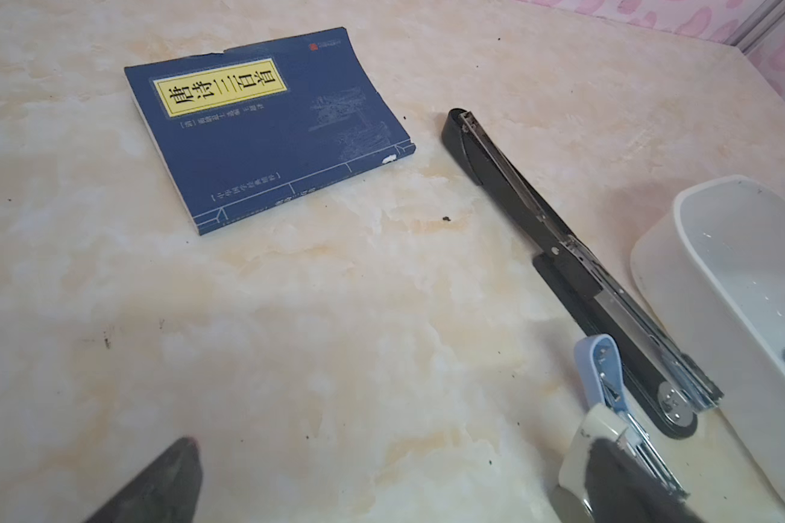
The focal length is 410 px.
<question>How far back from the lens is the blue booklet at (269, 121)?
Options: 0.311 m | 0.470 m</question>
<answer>0.311 m</answer>
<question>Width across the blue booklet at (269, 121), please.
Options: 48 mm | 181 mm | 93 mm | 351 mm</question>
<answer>181 mm</answer>
